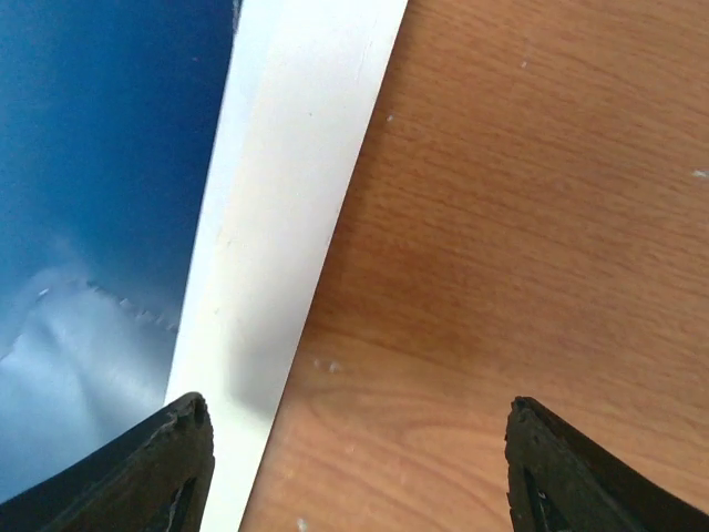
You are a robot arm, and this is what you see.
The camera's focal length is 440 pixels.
Prompt: is the camera less than 3.1 in away from the point at (352,123)
A. No
B. Yes
Response: A

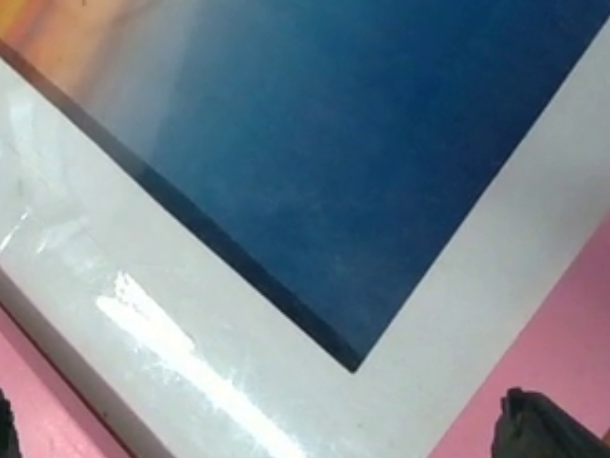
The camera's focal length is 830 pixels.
Prompt: is the camera less than 10 in away from the point at (104,277)
A. No
B. Yes
Response: B

